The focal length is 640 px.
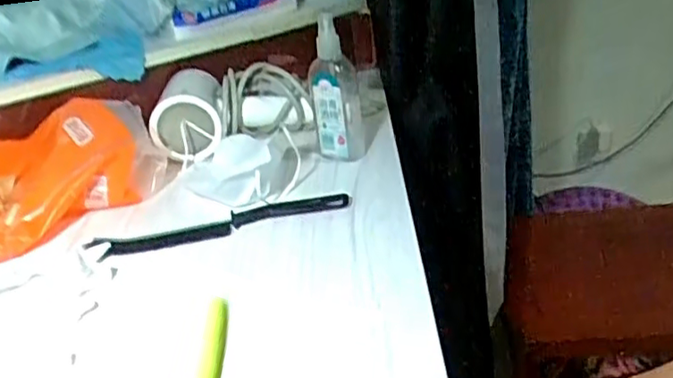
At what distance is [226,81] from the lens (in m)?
0.708

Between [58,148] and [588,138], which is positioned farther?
[588,138]

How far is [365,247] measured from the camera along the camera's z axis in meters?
0.501

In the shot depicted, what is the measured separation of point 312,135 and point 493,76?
9.41 inches

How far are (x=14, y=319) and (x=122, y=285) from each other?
79mm

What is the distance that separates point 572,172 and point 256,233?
4.051 feet

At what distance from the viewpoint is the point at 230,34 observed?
0.876m

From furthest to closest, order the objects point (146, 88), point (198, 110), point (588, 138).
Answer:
point (588, 138)
point (146, 88)
point (198, 110)

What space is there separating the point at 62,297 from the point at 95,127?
214 millimetres

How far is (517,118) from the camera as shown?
106.1cm

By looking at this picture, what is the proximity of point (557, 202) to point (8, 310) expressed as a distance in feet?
4.538

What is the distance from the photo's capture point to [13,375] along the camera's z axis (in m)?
0.414

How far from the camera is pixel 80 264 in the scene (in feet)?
1.704

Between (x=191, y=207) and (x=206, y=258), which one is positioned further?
(x=191, y=207)

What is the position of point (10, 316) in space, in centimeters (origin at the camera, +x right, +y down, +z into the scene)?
(-23.4, 9.2, 46.1)

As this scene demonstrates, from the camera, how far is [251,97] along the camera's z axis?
2.524 feet

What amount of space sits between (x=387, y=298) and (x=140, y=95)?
1.562ft

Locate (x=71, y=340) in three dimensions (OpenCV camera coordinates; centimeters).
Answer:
(-18.2, 10.4, 43.9)

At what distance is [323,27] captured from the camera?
60.5 centimetres

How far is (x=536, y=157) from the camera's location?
4.895 feet

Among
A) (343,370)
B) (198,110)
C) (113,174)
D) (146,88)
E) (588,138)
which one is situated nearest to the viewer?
(343,370)

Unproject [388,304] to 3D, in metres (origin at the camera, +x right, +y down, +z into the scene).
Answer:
(0.037, 0.082, 0.453)

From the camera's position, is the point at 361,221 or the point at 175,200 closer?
the point at 361,221
